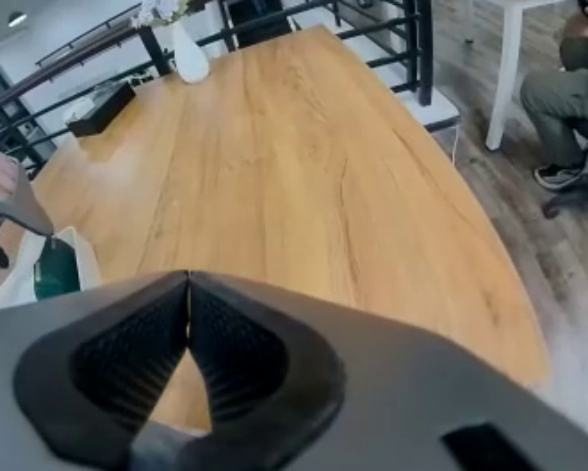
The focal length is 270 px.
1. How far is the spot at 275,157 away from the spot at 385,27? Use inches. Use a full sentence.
The distance from the spot at 275,157 to the spot at 385,27 is 42.7 inches.
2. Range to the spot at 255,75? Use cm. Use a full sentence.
The spot at 255,75 is at a depth of 63.5 centimetres.
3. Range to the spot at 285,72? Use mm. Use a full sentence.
The range from the camera to the spot at 285,72 is 613 millimetres.
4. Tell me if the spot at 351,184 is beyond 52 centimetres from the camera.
nope
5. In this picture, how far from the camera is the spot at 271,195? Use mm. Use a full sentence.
Relative to the camera, the spot at 271,195 sits at a depth of 407 millimetres.
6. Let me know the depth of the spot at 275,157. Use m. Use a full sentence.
From the viewpoint of this photo, the spot at 275,157 is 0.449 metres away.
